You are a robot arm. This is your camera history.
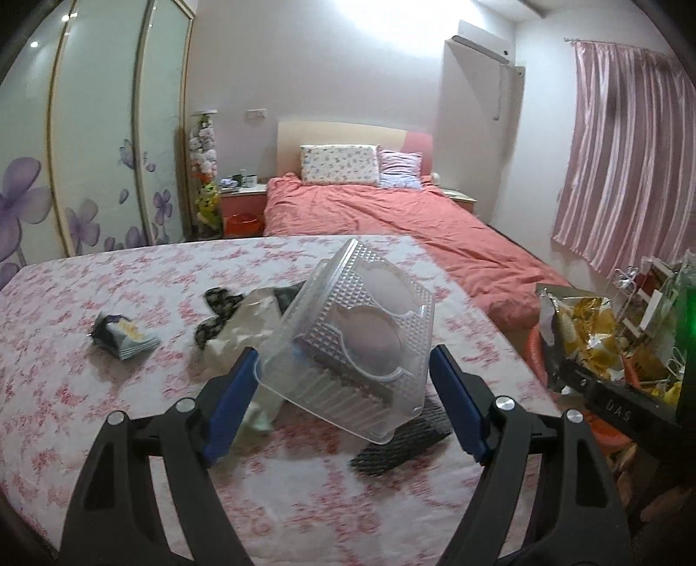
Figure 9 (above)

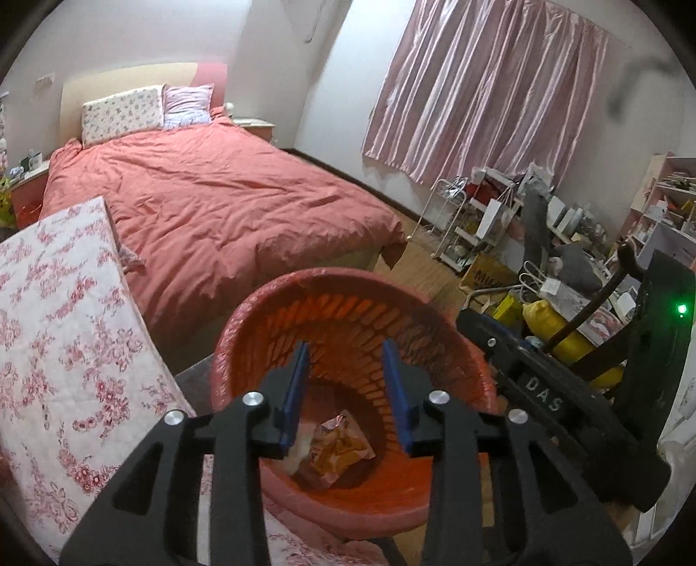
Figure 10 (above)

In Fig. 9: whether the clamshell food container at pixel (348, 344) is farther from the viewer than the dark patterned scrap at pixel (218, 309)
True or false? false
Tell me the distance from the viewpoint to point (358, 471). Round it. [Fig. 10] approximately 0.3 m
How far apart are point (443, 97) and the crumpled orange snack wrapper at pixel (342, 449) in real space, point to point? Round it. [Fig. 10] approximately 2.3 m
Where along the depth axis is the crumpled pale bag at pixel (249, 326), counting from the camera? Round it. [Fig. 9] approximately 0.2 m
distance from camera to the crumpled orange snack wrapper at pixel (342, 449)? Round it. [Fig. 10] approximately 0.3 m
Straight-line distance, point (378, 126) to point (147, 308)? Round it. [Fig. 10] approximately 2.4 m
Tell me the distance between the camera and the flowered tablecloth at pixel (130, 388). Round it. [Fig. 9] approximately 0.2 m
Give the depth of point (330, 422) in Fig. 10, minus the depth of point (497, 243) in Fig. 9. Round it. -1.0 m
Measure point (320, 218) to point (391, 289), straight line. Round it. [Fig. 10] approximately 0.6 m
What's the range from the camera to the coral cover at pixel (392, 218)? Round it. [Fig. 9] approximately 1.5 m
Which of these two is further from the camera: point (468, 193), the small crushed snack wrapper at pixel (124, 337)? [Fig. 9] point (468, 193)
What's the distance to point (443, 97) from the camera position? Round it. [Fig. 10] approximately 1.7 m
